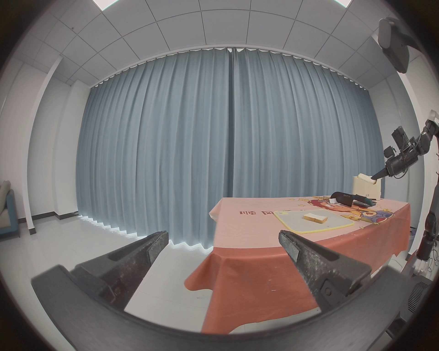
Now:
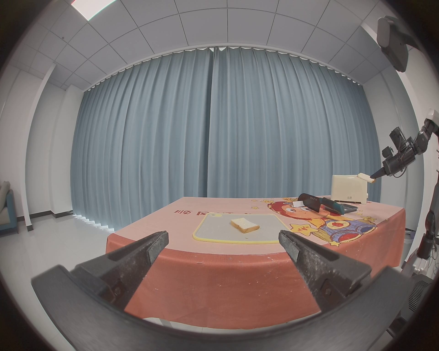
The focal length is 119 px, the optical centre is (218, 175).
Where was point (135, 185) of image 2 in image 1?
[153, 185]
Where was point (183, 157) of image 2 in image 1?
[207, 157]
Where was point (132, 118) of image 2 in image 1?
[148, 116]
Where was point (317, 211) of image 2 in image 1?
[349, 206]
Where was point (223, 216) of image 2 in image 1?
[289, 213]
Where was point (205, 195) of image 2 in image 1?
[232, 196]
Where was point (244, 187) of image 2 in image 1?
[268, 187]
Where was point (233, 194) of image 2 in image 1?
[256, 194]
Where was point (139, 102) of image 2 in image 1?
[155, 99]
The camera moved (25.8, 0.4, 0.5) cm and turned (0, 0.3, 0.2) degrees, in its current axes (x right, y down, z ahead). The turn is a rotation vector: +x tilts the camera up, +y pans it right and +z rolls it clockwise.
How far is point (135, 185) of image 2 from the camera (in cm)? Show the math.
Match in image 1: (153, 185)
Lens distortion: too large to triangulate
Estimated depth ≈ 133.4 cm
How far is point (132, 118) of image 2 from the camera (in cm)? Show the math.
Match in image 1: (148, 116)
Lens distortion: too large to triangulate
Estimated depth ≈ 133.1 cm
